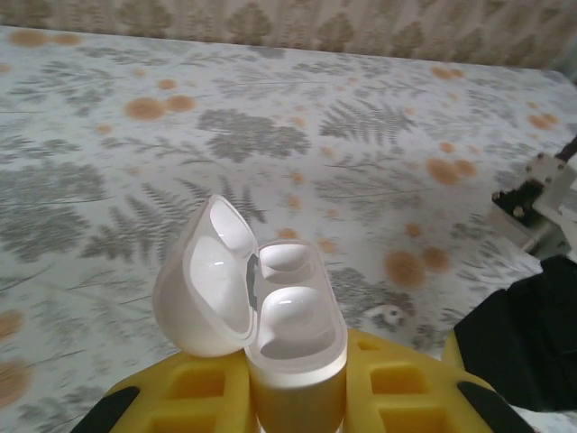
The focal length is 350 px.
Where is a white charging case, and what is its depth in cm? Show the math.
Location: (227, 297)
Endpoints: (169, 256), (346, 349)
Size in pixels = √((346 - 169)² + (349 - 256)²) = 200 px
Actual size ≈ 3.8 cm
Distance = focal length · actual size / size in pixels = 350 · 3.8 / 200 = 6.7 cm
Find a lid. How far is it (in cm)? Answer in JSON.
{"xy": [203, 295], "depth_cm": 6.4}
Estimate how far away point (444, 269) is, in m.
0.352
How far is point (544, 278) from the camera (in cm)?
17.0
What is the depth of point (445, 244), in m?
0.372
